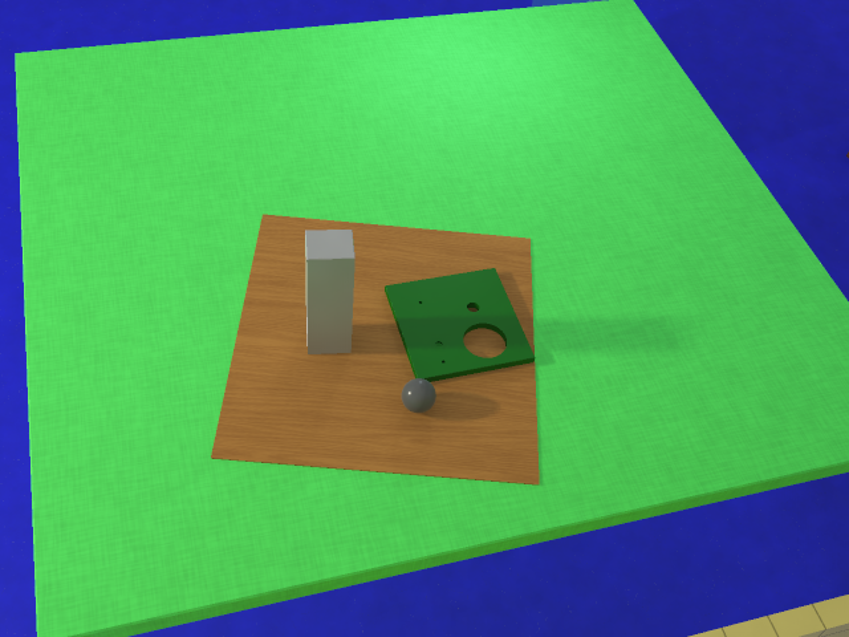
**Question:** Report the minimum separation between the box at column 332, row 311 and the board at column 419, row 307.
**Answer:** Approx. 0.058 m

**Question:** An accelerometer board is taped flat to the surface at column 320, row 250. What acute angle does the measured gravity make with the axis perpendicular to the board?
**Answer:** Approx. 0°

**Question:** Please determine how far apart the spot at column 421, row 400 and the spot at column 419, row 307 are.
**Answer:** Approx. 0.158 m

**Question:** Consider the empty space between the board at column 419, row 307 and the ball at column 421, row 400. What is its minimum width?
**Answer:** Approx. 0.012 m

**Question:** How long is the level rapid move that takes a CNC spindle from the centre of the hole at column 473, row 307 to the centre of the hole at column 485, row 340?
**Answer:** Approx. 0.054 m

